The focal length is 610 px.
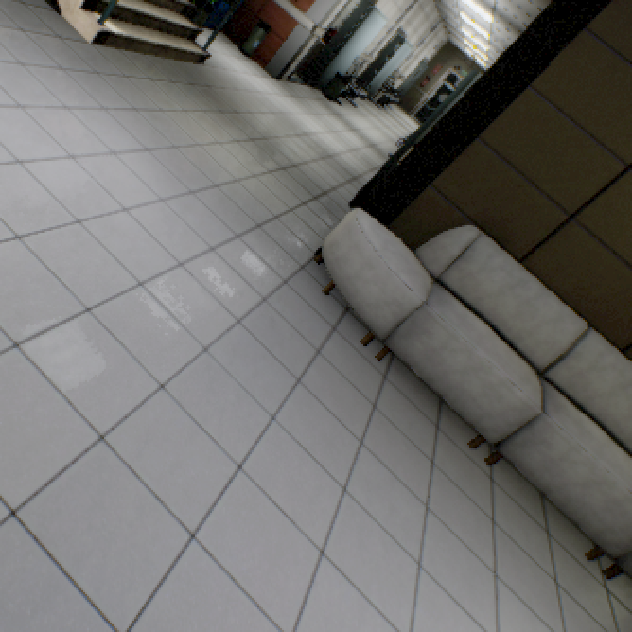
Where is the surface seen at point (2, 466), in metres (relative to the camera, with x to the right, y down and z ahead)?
(-1.03, 0.49, 1.89)

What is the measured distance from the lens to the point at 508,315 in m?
5.05

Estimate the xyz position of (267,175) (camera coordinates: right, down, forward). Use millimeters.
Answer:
(-534, -1499, 6275)

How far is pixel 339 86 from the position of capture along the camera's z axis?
1361 centimetres

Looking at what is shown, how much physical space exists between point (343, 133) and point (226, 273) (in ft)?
27.5

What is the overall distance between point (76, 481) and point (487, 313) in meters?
3.72

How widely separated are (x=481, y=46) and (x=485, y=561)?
18.2 metres

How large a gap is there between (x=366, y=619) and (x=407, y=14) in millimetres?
16299

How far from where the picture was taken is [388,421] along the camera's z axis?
417 centimetres

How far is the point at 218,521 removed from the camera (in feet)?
8.03

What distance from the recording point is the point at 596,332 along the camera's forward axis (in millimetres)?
5204

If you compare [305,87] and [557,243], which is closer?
[557,243]

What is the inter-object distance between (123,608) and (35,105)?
3.24 meters

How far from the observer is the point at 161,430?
8.36ft

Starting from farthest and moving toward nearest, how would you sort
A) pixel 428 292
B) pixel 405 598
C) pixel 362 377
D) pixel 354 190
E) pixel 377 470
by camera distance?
pixel 354 190
pixel 428 292
pixel 362 377
pixel 377 470
pixel 405 598

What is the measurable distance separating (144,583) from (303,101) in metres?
10.6

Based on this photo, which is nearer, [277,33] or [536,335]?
[536,335]

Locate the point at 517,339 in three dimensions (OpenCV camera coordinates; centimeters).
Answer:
(150, 15, 507)

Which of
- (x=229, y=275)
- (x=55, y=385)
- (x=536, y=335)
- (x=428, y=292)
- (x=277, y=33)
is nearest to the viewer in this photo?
(x=55, y=385)

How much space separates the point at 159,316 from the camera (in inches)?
122

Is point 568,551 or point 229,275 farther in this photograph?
point 568,551

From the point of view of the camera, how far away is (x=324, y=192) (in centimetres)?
738

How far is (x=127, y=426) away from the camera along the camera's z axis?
2418 mm
